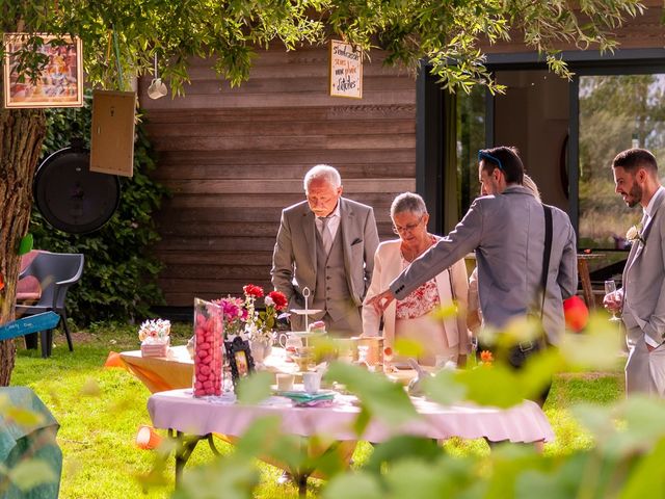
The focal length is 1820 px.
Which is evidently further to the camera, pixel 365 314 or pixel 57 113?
pixel 57 113

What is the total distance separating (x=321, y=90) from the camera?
19.6 metres

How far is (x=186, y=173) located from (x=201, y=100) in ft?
3.17

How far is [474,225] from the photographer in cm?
839

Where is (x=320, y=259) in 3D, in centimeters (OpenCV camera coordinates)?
(-7, 5, 1011)

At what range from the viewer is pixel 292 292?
1030cm

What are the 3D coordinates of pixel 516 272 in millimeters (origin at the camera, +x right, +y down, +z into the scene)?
(838, 106, 8272)

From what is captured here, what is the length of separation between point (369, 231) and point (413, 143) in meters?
8.92

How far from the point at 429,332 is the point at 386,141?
1069cm

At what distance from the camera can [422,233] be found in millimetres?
9080

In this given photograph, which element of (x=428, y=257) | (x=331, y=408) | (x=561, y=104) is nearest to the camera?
(x=331, y=408)

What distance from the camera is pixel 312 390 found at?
7.13 m

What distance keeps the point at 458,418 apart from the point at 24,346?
39.5ft

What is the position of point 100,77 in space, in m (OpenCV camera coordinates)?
(-1.11, -0.82, 8.67)

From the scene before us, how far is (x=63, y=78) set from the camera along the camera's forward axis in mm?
7296

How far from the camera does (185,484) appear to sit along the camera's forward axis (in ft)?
2.89

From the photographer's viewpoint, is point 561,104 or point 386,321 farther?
point 561,104

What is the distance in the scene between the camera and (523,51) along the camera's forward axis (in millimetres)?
18392

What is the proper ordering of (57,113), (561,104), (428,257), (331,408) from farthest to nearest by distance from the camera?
1. (561,104)
2. (57,113)
3. (428,257)
4. (331,408)

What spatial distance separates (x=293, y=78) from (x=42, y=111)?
38.4 feet

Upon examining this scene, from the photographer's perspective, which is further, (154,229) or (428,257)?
(154,229)

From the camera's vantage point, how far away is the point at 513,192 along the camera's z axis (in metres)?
8.39

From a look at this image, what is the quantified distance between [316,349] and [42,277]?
16904 millimetres
